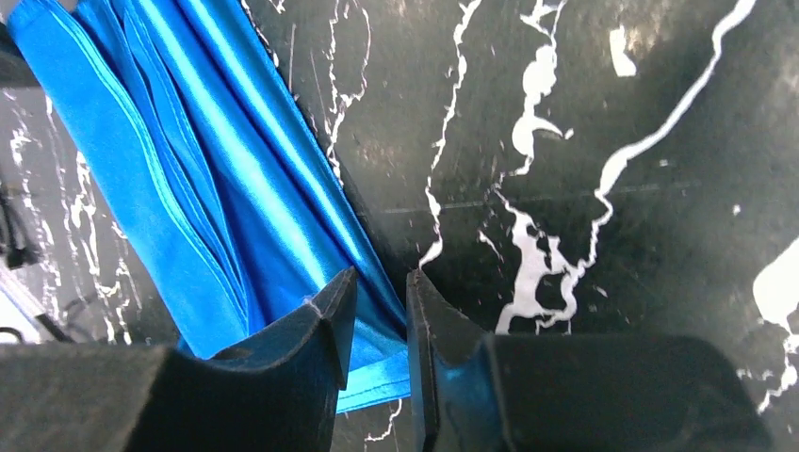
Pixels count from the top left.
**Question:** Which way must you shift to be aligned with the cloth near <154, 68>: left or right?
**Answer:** Left

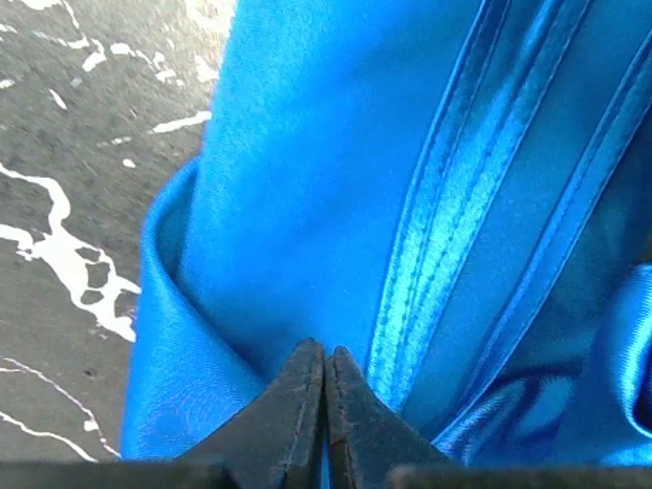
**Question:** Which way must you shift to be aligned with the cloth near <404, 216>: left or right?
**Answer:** Right

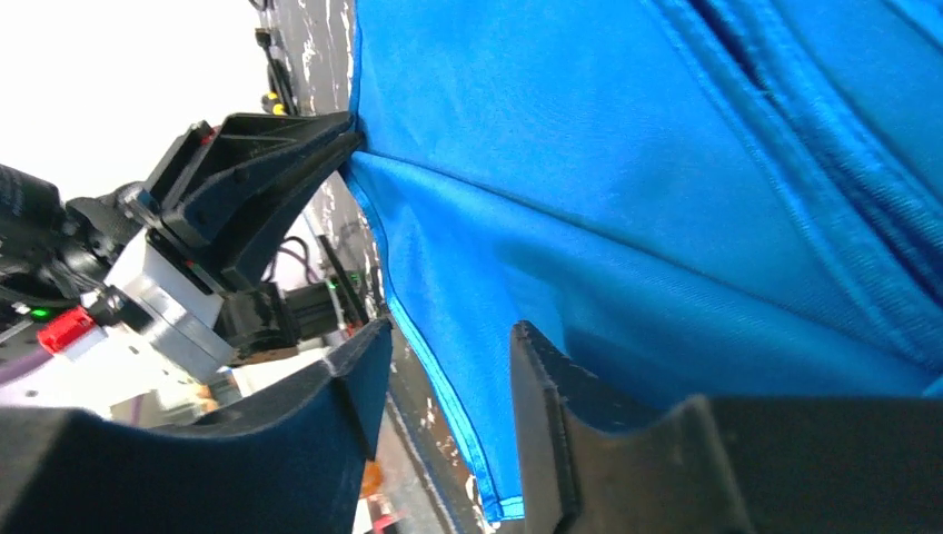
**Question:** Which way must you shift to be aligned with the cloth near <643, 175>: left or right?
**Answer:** Right

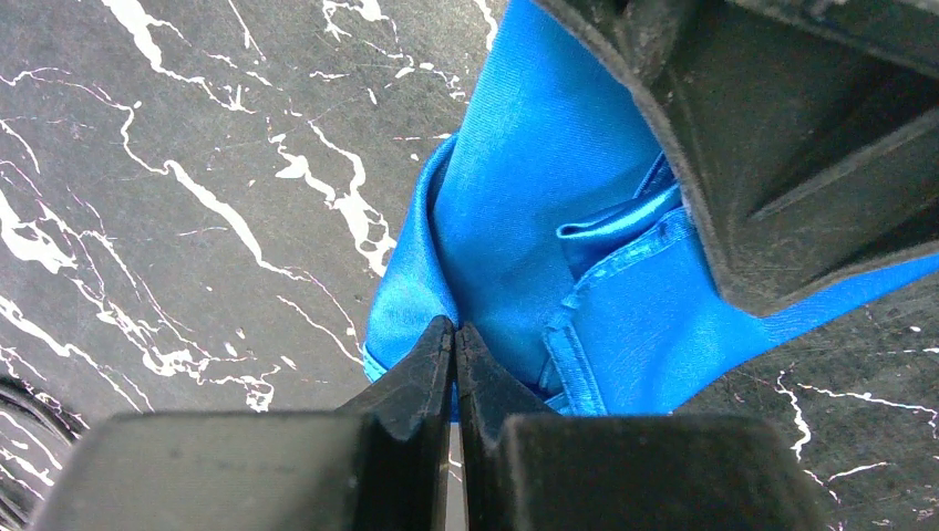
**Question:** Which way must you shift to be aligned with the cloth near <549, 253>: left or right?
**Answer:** Right

